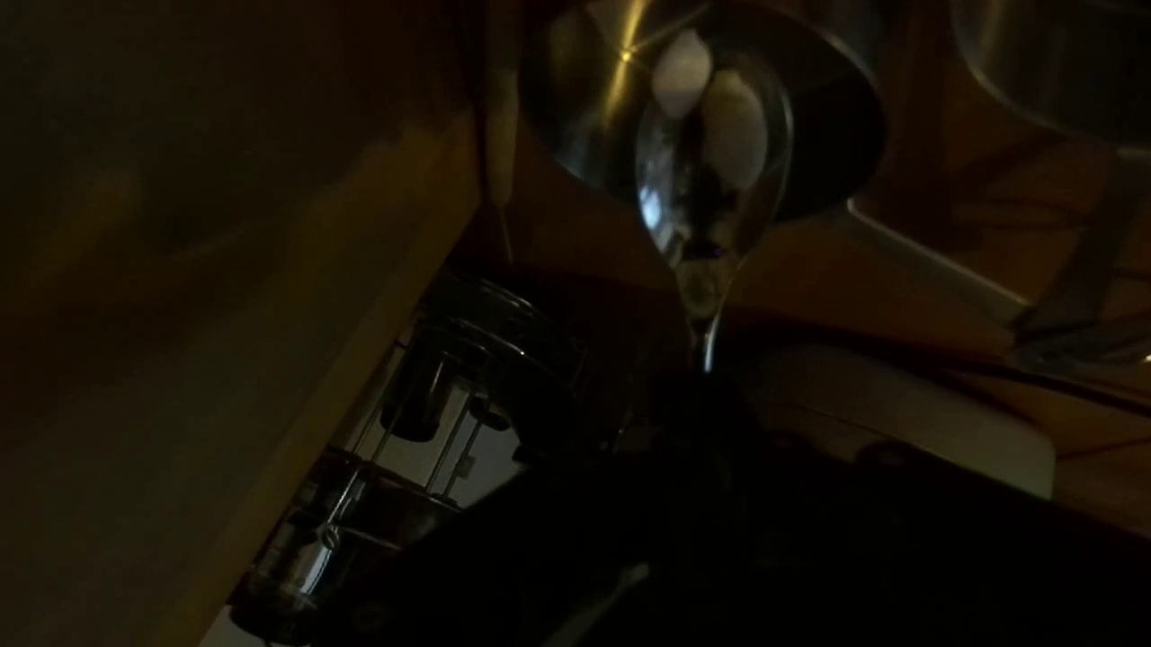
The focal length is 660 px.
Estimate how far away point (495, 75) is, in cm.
23.1
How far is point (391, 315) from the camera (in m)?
0.280
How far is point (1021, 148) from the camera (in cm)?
17.5
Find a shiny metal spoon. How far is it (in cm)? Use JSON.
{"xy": [709, 217], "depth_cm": 14.6}
